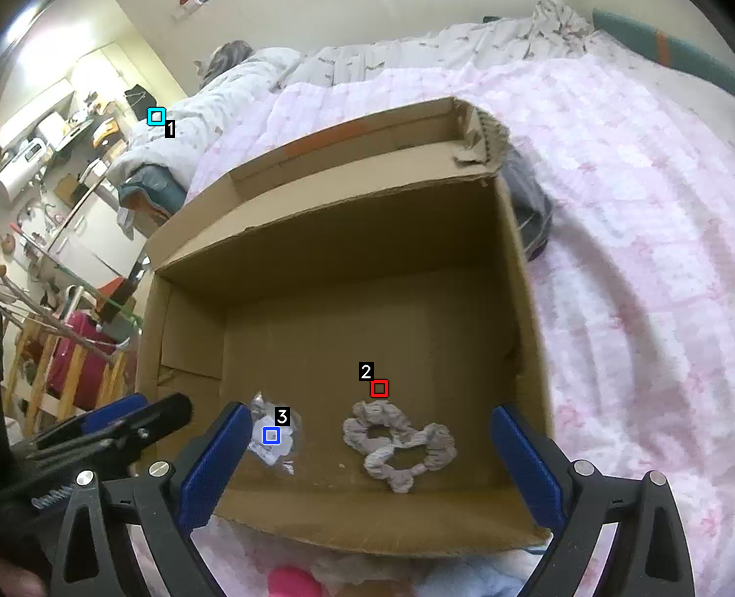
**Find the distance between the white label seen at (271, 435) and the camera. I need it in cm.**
22.4 cm

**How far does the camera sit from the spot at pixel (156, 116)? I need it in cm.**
57.3 cm

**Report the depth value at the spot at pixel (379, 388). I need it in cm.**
22.0 cm

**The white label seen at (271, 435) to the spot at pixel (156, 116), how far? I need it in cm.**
89.1 cm

